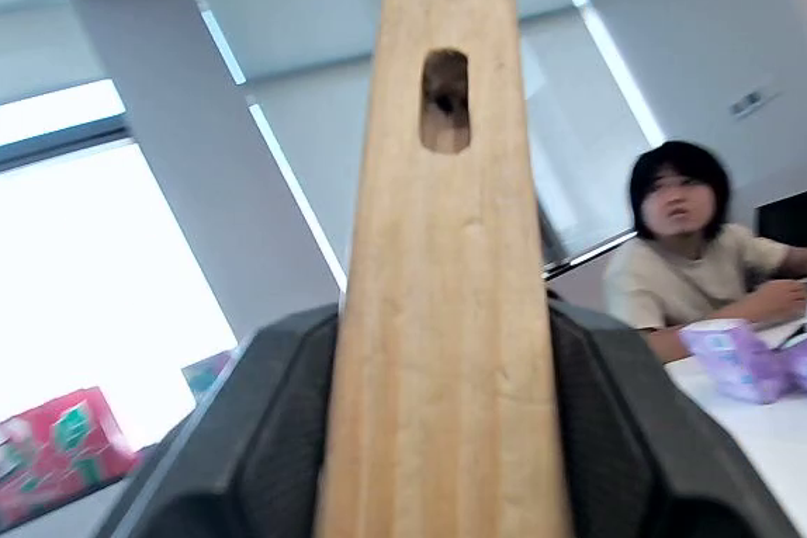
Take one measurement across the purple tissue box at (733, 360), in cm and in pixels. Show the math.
True size: about 9.1 cm
Opposite edges: (712, 377), (761, 340)
Size in the image = sqrt((761 - 712)^2 + (377 - 340)^2) = 61 px
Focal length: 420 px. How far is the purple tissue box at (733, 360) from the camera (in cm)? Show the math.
Depth = focal length * true size / size in the image = 420 * 9.1 / 61 = 62.7 cm
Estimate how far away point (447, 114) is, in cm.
9.2
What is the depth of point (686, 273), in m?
1.059
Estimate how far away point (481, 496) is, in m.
0.063
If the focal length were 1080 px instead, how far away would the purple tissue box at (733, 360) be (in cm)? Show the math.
Depth = focal length * true size / size in the image = 1080 * 9.1 / 61 = 161.1 cm
